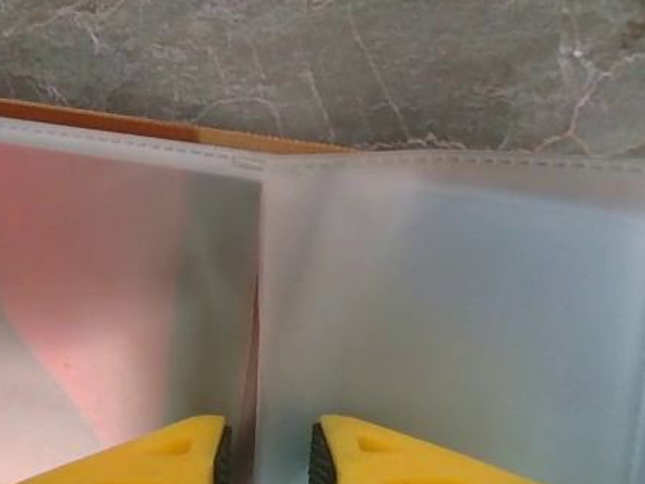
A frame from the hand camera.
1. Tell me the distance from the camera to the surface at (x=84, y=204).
about 89 mm
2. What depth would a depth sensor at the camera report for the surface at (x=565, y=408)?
about 85 mm
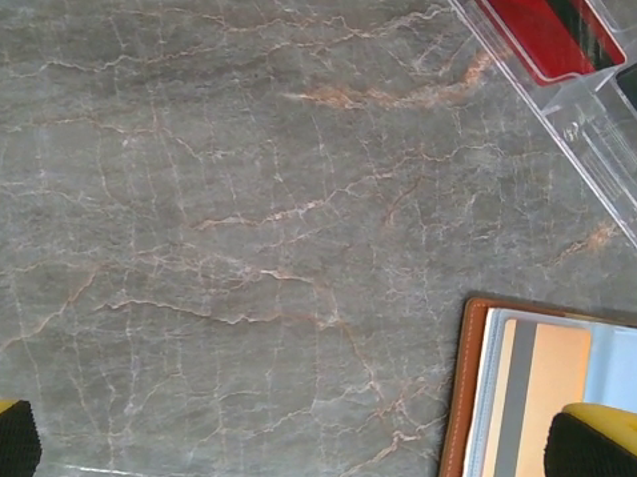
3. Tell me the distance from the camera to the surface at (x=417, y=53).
about 253 mm
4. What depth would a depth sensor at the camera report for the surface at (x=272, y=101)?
about 229 mm
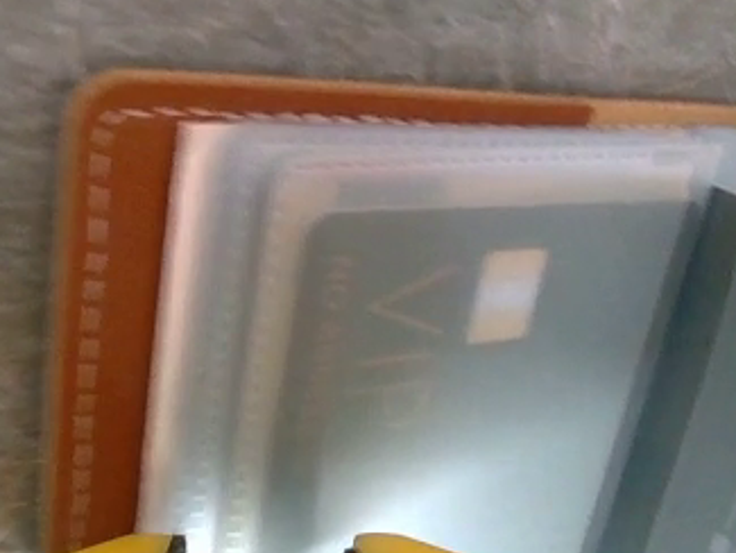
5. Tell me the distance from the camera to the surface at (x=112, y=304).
about 86 mm
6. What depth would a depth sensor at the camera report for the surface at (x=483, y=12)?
about 95 mm
